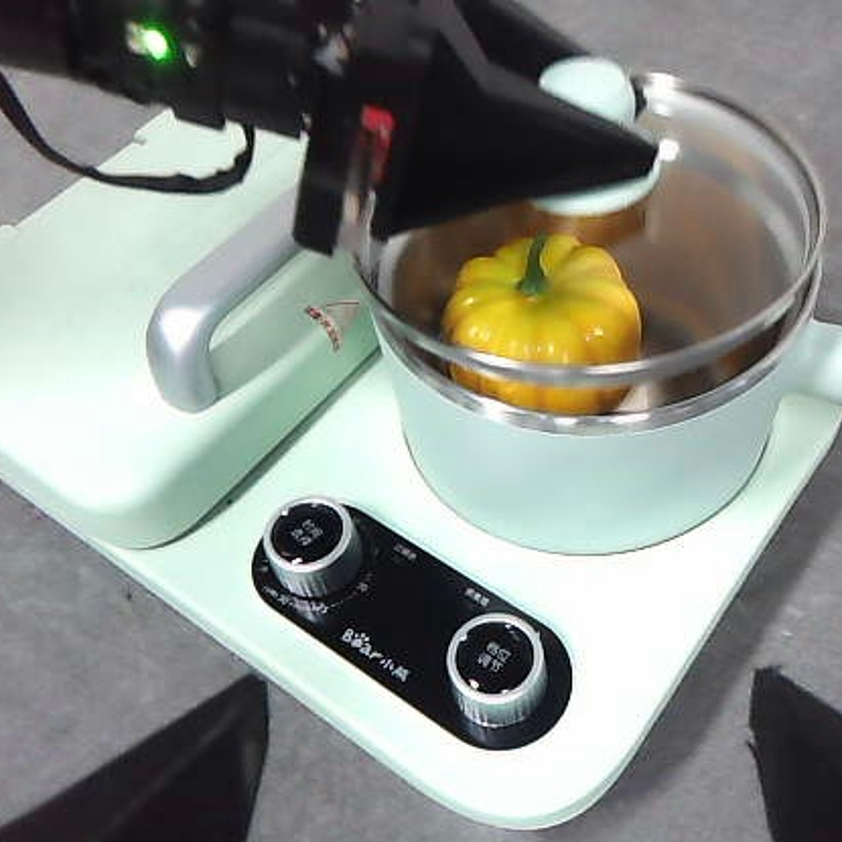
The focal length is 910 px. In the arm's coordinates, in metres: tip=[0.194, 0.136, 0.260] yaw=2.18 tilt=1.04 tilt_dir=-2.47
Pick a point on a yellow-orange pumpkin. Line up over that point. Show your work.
Yellow-orange pumpkin: at (544, 317)
Spot straight below the gripper: below the picture
Offset right in the picture ≈ 0.001 m
Offset up in the picture ≈ 0.211 m
Picture right, in the arm's axes = (cos(yaw), sin(yaw)) = (cos(2.18), sin(2.18)) = (-0.572, 0.820)
Picture up, in the arm's axes = (-sin(yaw), cos(yaw)) = (-0.820, -0.572)
Move = offset right * picture right + offset up * picture up = 0.001 * (-0.572, 0.820) + 0.211 * (-0.820, -0.572) = (-0.174, -0.120) m
New position = tip + move = (0.194, 0.136) + (-0.174, -0.120) = (0.020, 0.016) m
Distance to move = sqrt((-0.174)^2 + (-0.120)^2) = 0.211 m
Lined up to begin with (within 0.02 m)? 0.211 >= 0.02, so no
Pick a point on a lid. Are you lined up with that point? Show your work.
Lid: at (733, 183)
Spot straight below the gripper: below the picture
Offset right in the picture ≈ 0.072 m
Offset up in the picture ≈ 0.239 m
Picture right, in the arm's axes = (cos(yaw), sin(yaw)) = (cos(2.18), sin(2.18)) = (-0.572, 0.820)
Picture up, in the arm's axes = (-sin(yaw), cos(yaw)) = (-0.820, -0.572)
Move = offset right * picture right + offset up * picture up = 0.072 * (-0.572, 0.820) + 0.239 * (-0.820, -0.572) = (-0.237, -0.078) m
New position = tip + move = (0.194, 0.136) + (-0.237, -0.078) = (-0.043, 0.058) m
Distance to move = sqrt((-0.237)^2 + (-0.078)^2) = 0.250 m
Lined up (within 0.02 m)? 0.250 >= 0.02, so no
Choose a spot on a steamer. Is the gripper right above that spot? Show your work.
Steamer: at (591, 489)
Spot straight below the gripper: below the picture
Offset right in the picture ≈ 0.015 m
Offset up in the picture ≈ 0.137 m
Picture right, in the arm's axes = (cos(yaw), sin(yaw)) = (cos(2.18), sin(2.18)) = (-0.572, 0.820)
Picture up, in the arm's axes = (-sin(yaw), cos(yaw)) = (-0.820, -0.572)
Move = offset right * picture right + offset up * picture up = 0.015 * (-0.572, 0.820) + 0.137 * (-0.820, -0.572) = (-0.121, -0.066) m
New position = tip + move = (0.194, 0.136) + (-0.121, -0.066) = (0.073, 0.070) m
Distance to move = sqrt((-0.121)^2 + (-0.066)^2) = 0.138 m
Lined up (within 0.02 m)? 0.138 >= 0.02, so no
